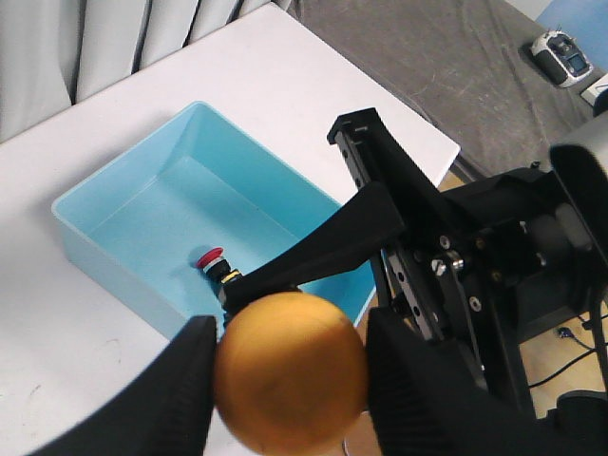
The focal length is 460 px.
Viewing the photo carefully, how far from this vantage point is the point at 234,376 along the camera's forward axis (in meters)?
0.10

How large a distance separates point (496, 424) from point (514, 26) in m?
1.52

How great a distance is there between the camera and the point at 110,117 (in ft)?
2.09

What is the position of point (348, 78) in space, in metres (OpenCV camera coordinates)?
(0.084, -0.248, 0.902)

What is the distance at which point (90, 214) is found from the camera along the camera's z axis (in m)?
0.52

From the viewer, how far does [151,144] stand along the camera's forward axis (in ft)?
1.78

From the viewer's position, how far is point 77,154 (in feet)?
1.94

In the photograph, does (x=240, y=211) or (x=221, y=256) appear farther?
(x=240, y=211)

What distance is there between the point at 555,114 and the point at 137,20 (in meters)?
1.02

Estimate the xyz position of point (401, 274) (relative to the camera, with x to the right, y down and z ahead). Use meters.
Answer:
(0.040, 0.028, 0.194)

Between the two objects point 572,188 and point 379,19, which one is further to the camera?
point 379,19

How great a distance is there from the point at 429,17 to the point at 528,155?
0.44m

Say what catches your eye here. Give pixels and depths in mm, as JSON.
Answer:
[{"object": "red button", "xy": [212, 256], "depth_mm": 549}, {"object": "turquoise box", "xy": [114, 196], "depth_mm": 545}]

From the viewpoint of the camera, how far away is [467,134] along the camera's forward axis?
3.217 ft

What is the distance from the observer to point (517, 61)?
125.3 cm

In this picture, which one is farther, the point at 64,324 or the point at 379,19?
the point at 379,19

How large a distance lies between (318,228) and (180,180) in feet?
1.61

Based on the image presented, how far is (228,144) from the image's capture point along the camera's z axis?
2.006ft
